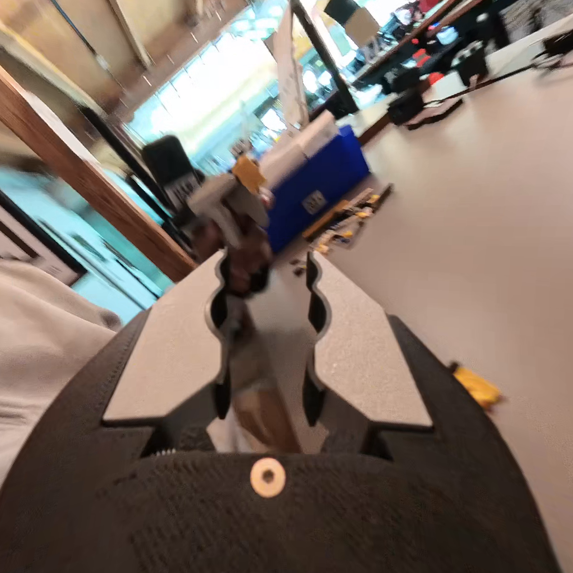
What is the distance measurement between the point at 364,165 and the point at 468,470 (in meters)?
0.604

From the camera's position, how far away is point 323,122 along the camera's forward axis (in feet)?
1.720

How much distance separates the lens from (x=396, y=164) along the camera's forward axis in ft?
1.732

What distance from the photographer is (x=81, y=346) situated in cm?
28.6

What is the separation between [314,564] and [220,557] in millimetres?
13

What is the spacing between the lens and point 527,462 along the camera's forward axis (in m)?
0.141

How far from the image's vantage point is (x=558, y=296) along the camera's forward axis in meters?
0.186

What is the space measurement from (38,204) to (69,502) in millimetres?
5760

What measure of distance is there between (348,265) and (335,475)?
1.104 ft

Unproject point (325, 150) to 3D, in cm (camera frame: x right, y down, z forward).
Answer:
(7.0, -26.0, 54.4)

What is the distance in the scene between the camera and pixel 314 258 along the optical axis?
0.125 m

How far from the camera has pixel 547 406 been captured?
0.151 meters

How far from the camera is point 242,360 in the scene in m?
0.376

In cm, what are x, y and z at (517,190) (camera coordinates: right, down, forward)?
(21.1, -9.0, 27.8)

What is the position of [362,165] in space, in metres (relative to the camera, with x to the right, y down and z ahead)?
(0.147, -0.245, 0.579)

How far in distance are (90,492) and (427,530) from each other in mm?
56

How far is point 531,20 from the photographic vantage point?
1.462m
